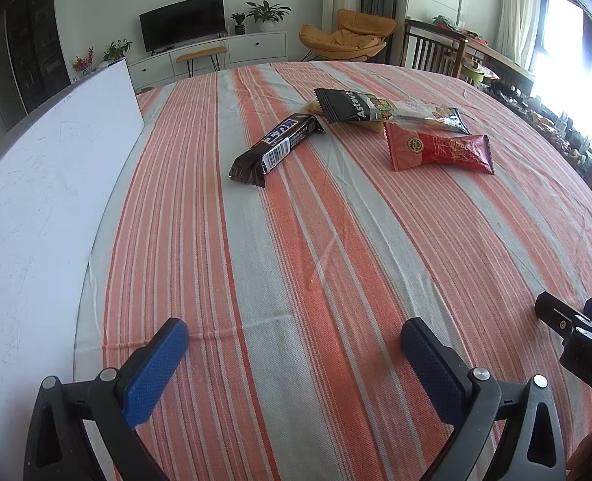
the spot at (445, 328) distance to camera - 0.111 m
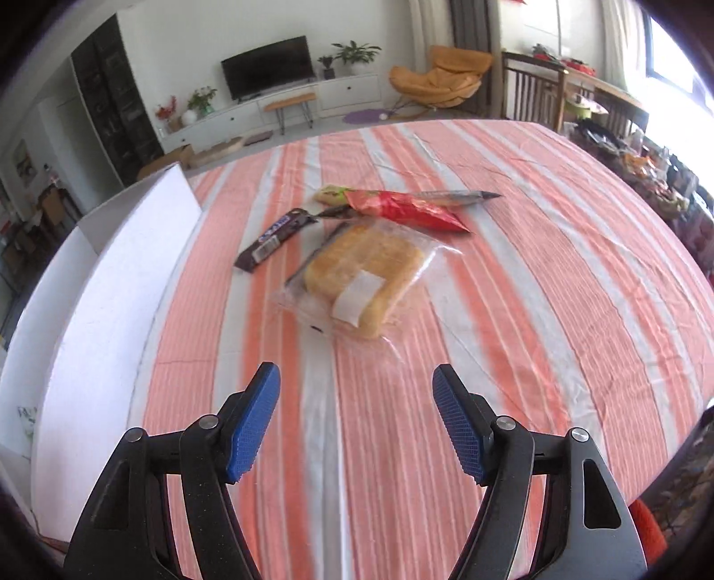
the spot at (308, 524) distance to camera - 0.127 m
